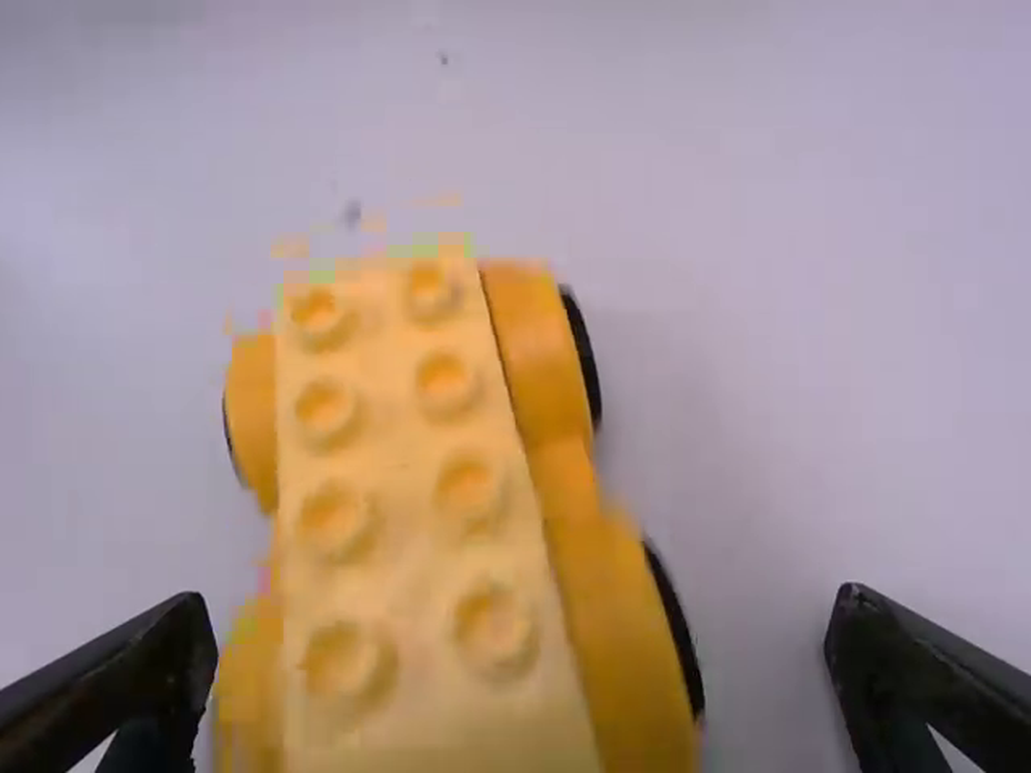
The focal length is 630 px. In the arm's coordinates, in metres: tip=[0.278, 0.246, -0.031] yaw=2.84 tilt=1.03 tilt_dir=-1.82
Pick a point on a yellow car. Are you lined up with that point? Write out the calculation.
Yellow car: at (451, 500)
Spot straight below the gripper: (522, 625)
Error right in the picture ≈ -0.005 m
Error up in the picture ≈ 0.009 m
Picture right, in the arm's axes = (cos(yaw), sin(yaw)) = (cos(2.84), sin(2.84)) = (-0.955, 0.297)
Picture up, in the arm's axes = (-sin(yaw), cos(yaw)) = (-0.297, -0.955)
Move = error right × picture right + error up × picture up = -0.005 × (-0.955, 0.297) + 0.009 × (-0.297, -0.955) = (0.002, -0.010) m
Goal = tip + move = (0.278, 0.246) + (0.002, -0.010) = (0.280, 0.236) m
Length of the move = √(0.002² + (-0.010)²) = 0.010 m
Lined up (within 0.02 m)? 0.010 < 0.02, so yes
